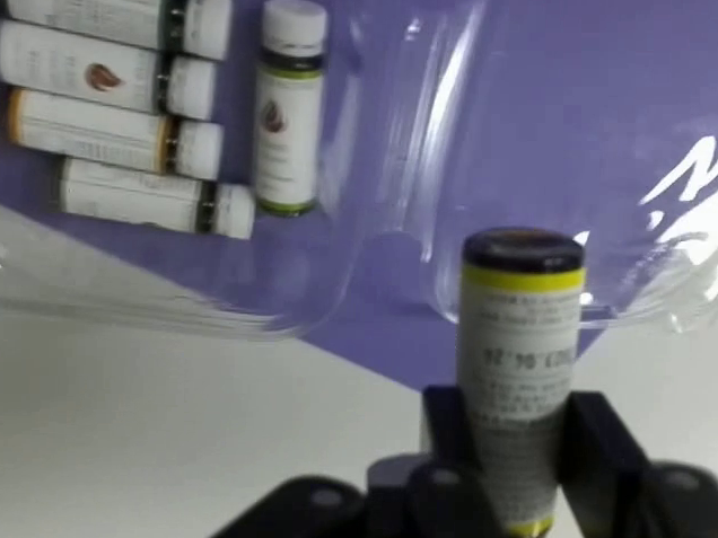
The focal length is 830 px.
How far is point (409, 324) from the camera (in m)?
0.386
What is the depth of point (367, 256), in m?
0.363
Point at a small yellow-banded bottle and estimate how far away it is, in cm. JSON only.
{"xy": [522, 338], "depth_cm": 15.4}
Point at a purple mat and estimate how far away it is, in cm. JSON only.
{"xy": [382, 338], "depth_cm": 39.1}
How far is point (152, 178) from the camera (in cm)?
32.2
